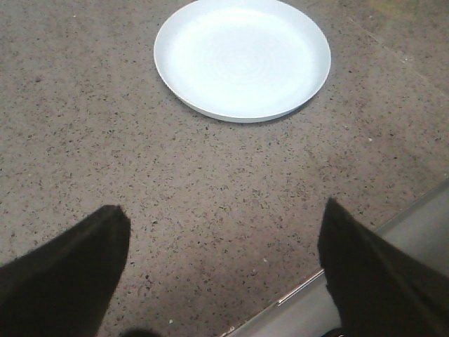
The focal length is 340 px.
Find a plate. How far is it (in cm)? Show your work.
Pixel: (243, 61)
Edge pixels: (155, 61), (330, 61)
Apparent span = 330 - 155 = 175 px
True span ≈ 17.9 cm
Depth = focal length · true span / apparent span = 340 · 17.9 / 175 = 34.8 cm
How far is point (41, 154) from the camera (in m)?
0.308
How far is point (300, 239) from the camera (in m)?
0.274
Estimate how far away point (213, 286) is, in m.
0.254
